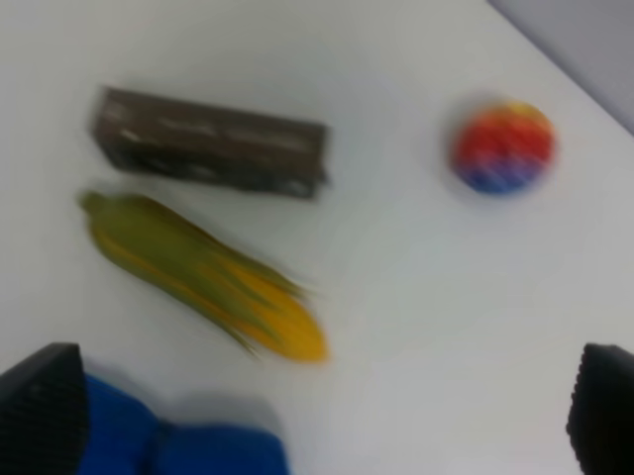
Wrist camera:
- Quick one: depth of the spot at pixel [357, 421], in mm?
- Somewhere near 396 millimetres.
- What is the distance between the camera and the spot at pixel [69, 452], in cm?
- The spot at pixel [69, 452] sits about 11.2 centimetres away.
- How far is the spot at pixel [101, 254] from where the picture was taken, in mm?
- Somewhere near 419 millimetres.
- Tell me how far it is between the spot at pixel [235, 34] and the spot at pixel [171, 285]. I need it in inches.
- That's roughly 8.3 inches.
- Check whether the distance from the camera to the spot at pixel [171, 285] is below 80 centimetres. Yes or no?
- Yes.
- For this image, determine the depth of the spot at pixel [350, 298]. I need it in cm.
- I'd estimate 41.7 centimetres.
